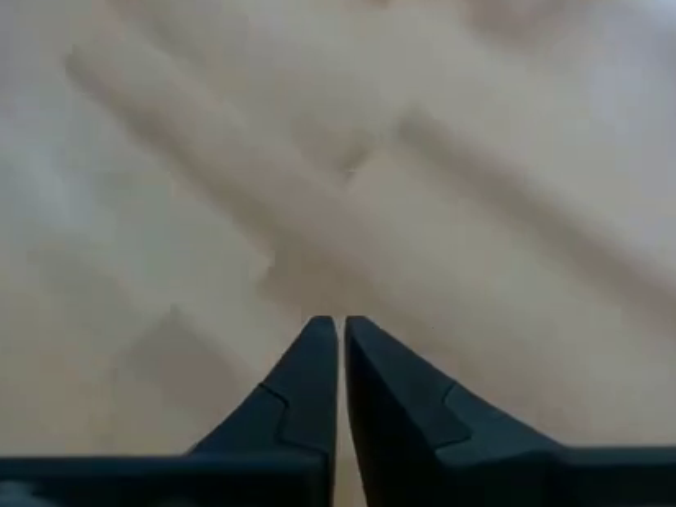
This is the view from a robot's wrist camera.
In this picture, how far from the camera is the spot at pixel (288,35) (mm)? 250 millimeters
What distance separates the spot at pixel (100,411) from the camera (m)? 0.209 meters
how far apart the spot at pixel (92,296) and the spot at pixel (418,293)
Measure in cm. 13.8 centimeters
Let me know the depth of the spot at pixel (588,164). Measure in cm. 22.3 centimeters
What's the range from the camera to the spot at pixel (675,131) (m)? 0.224 meters
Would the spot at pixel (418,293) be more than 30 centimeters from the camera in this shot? Nope
